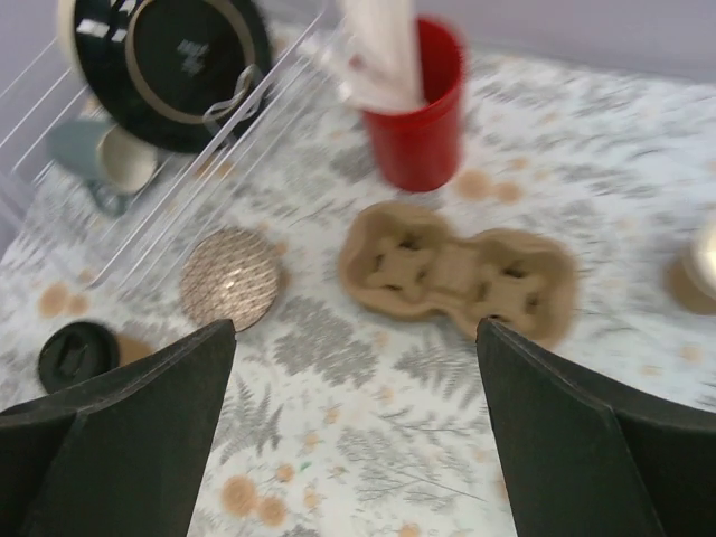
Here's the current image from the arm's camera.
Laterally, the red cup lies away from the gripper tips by 5.5 cm to the right.
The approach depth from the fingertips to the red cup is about 28.1 cm.
